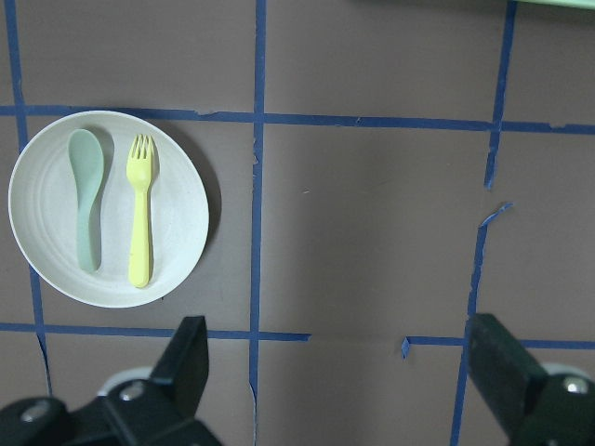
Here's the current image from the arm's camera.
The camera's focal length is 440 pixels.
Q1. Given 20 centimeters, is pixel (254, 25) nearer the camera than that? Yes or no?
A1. no

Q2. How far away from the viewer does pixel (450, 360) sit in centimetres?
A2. 49.4 centimeters

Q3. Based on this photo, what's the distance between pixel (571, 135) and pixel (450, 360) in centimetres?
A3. 27.2 centimeters

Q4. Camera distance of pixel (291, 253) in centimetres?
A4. 46.5 centimeters

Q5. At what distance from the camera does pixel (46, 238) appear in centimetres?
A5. 45.0 centimeters

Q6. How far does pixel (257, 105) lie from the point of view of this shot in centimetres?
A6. 43.1 centimeters

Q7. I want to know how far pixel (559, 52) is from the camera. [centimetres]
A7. 42.0 centimeters

